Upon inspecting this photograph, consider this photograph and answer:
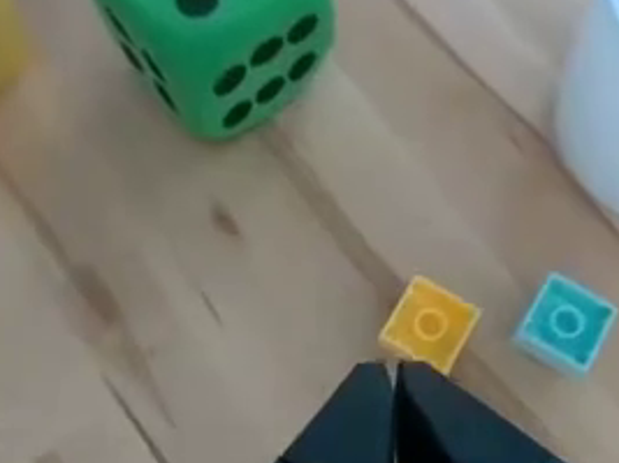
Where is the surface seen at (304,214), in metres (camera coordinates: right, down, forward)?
(-0.002, -0.008, 0.356)

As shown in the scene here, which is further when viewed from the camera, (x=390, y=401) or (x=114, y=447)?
(x=114, y=447)

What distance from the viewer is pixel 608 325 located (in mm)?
311

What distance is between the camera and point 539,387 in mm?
326

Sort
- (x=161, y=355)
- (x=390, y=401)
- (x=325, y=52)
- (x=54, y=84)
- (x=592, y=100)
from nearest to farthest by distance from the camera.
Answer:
(x=390, y=401)
(x=592, y=100)
(x=161, y=355)
(x=325, y=52)
(x=54, y=84)

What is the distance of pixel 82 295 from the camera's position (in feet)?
1.127

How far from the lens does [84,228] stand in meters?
0.355

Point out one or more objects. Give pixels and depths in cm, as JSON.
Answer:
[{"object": "teal block", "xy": [559, 322], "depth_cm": 32.1}, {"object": "small yellow block", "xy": [430, 322], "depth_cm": 31.6}]

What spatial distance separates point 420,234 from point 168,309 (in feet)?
0.394

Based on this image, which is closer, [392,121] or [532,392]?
[532,392]

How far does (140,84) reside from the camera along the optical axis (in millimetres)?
380

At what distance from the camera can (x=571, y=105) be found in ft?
1.107

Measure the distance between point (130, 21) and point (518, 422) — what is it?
0.232 m

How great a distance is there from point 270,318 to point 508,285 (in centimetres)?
10.9

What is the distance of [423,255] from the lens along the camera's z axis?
0.348 m

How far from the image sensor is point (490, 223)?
1.157 ft

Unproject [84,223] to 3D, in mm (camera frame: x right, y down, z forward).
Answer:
(-104, -3, 356)

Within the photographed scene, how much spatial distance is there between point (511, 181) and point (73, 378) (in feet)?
0.721
